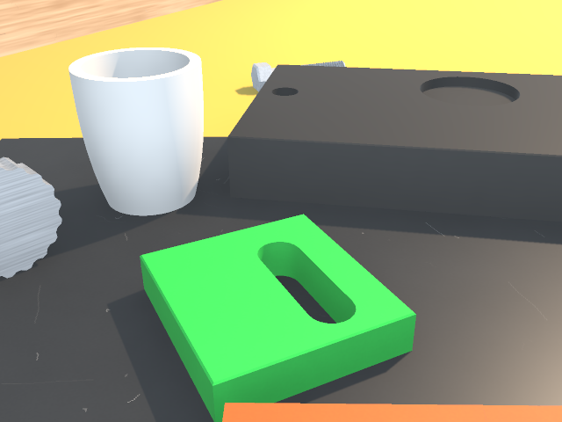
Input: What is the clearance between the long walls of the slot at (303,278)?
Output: 1.4 centimeters
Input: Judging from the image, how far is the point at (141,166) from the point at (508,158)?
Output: 13.5 centimeters
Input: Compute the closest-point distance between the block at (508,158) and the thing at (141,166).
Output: 1.0 centimeters
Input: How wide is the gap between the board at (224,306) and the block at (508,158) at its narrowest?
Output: 3.3 centimeters
